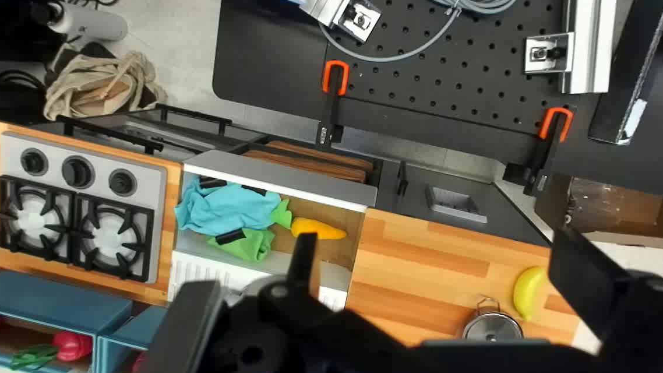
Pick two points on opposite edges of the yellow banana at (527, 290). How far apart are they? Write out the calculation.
True size ≈ 8.4 cm
Opposite edges: (519, 312), (536, 266)
Size in pixels = √((536 − 519)² + (312 − 266)²) = 49 px
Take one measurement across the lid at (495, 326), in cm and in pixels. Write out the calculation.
True size ≈ 9.0 cm
Opposite edges: (465, 326), (519, 326)
Size in pixels = 519 − 465 = 54 px
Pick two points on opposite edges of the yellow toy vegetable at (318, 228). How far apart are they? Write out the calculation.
True size ≈ 10.2 cm
Opposite edges: (290, 226), (344, 231)
Size in pixels = √((344 − 290)² + (231 − 226)²) = 54 px
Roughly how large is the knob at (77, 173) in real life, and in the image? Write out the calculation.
True size ≈ 5.1 cm
Opposite edges: (77, 158), (77, 187)
Size in pixels = 187 − 158 = 29 px
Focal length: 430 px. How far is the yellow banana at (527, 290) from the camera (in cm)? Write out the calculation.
Distance from the camera = focal length × true size ÷ size in pixels = 430 × 8.4 ÷ 49 = 73.7 cm
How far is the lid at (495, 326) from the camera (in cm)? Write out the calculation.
Distance from the camera = focal length × true size ÷ size in pixels = 430 × 9.0 ÷ 54 = 71.7 cm
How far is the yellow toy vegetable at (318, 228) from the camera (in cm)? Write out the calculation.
Distance from the camera = focal length × true size ÷ size in pixels = 430 × 10.2 ÷ 54 = 81.2 cm
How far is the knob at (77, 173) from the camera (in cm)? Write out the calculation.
Distance from the camera = focal length × true size ÷ size in pixels = 430 × 5.1 ÷ 29 = 75.6 cm
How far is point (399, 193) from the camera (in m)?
0.88
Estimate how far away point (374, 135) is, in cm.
127.9
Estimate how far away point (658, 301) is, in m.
0.11
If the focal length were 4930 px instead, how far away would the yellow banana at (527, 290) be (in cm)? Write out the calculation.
Distance from the camera = focal length × true size ÷ size in pixels = 4930 × 8.4 ÷ 49 = 845.1 cm
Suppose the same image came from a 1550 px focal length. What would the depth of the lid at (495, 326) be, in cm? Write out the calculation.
Distance from the camera = focal length × true size ÷ size in pixels = 1550 × 9.0 ÷ 54 = 258.3 cm
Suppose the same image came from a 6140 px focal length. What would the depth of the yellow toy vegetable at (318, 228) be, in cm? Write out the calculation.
Distance from the camera = focal length × true size ÷ size in pixels = 6140 × 10.2 ÷ 54 = 1159.8 cm
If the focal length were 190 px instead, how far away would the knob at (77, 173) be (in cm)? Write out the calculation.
Distance from the camera = focal length × true size ÷ size in pixels = 190 × 5.1 ÷ 29 = 33.4 cm
